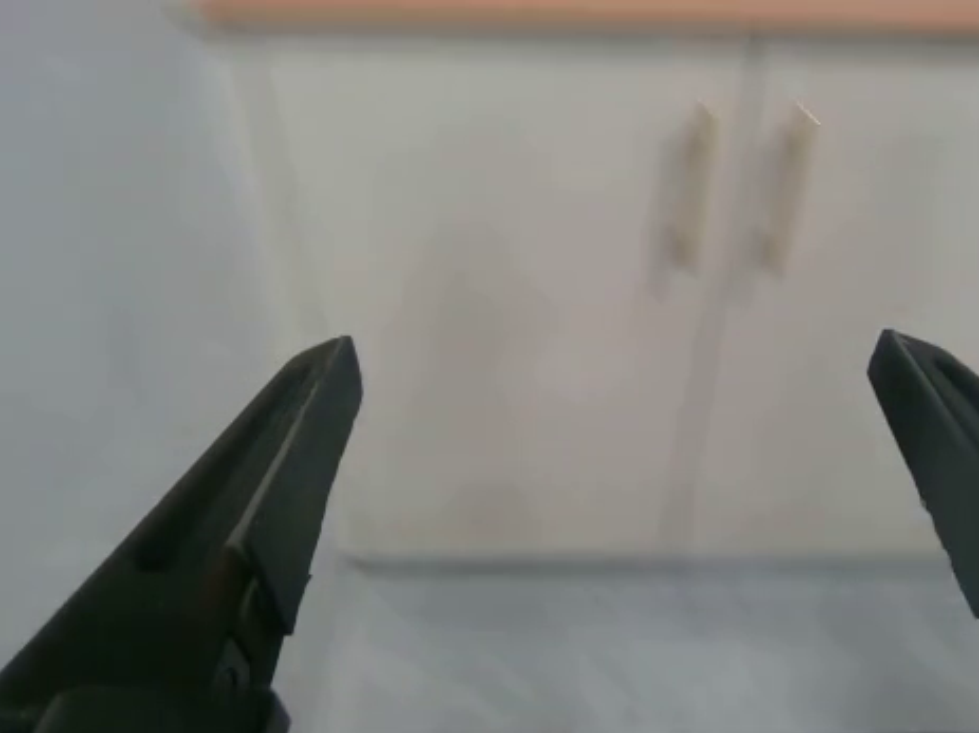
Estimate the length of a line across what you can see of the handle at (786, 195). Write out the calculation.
Physical size ≈ 14.6 cm
Endpoints: (771, 267), (806, 110)
Apparent size = √((806 - 771)² + (267 - 110)²) = 161 px
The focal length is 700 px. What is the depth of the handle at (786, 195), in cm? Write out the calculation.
Distance from the camera = focal length × physical size / apparent size = 700 × 14.6 / 161 = 63.5 cm
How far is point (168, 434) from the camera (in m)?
0.52
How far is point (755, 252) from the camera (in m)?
0.67
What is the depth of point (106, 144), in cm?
45.6
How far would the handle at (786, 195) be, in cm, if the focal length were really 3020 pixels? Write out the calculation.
Distance from the camera = focal length × physical size / apparent size = 3020 × 14.6 / 161 = 273.9 cm
